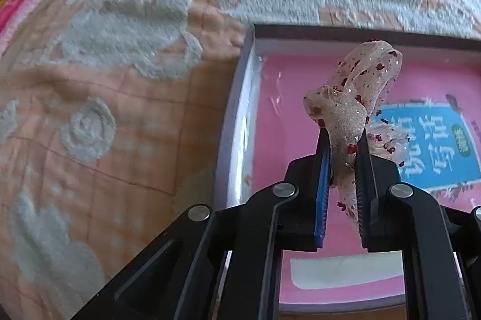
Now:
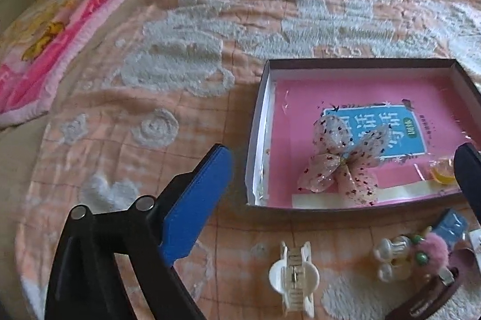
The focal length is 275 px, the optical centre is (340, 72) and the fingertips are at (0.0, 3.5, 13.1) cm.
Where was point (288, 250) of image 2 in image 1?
out of view
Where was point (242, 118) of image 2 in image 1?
[208, 117]
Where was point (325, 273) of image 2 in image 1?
out of view
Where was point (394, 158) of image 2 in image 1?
[444, 191]
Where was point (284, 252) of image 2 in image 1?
out of view
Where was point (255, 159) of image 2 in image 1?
[227, 193]
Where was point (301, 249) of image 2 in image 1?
out of view
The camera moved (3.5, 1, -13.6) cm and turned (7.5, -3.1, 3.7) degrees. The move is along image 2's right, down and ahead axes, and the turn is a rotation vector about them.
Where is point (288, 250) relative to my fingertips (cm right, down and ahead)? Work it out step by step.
In image 1: out of view, so can't triangulate
Estimated depth ≈ 19.9 cm
Right of the camera ≈ -4.6 cm
Down from the camera ≈ 15.6 cm
Offset = (right, down, depth) - fingertips = (-4.6, 15.6, 19.9) - (0.0, 3.5, 13.1) = (-4.6, 12.1, 6.8) cm
Would closing now pinch that exact spot? no
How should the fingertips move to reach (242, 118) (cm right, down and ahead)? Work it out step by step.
In image 1: (208, 117)
Lens distortion: large, but it mostly cancels out here
Without the rotation = (208, 117) rotated by (-7.5, 3.1, -3.7) degrees = (226, 162)
Shift in y = 162 - 118 = 44 px
Pixels from centre = 162 - 72 = 90 px
Depth = (focal length · move down - pixels from centre · move ahead) / shift = (275 · 1 - 90 · (-13.6)) / 44 = (275 - (-1224)) / 44 = 1499 / 44 = 34.1 cm
Right of the camera ≈ -12.9 cm
Down from the camera ≈ 6.1 cm
Offset = (right, down, depth) - fingertips = (-12.9, 6.1, 34.1) - (0.0, 3.5, 13.1) = (-12.9, 2.6, 21.0) cm
Would closing now pinch that exact spot? no
